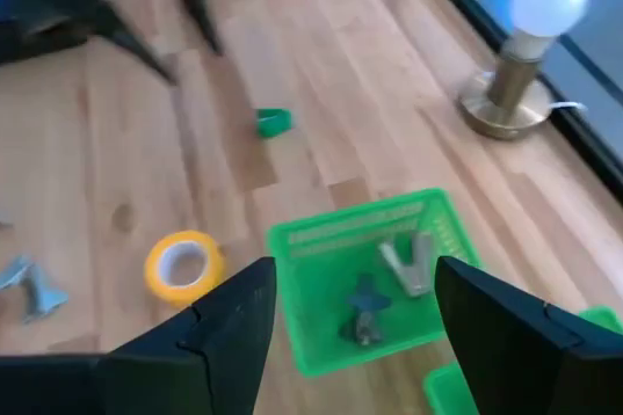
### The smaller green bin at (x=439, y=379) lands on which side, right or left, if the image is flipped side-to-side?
left

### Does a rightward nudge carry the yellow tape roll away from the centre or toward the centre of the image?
toward the centre

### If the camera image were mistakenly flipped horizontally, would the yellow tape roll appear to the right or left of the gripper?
right

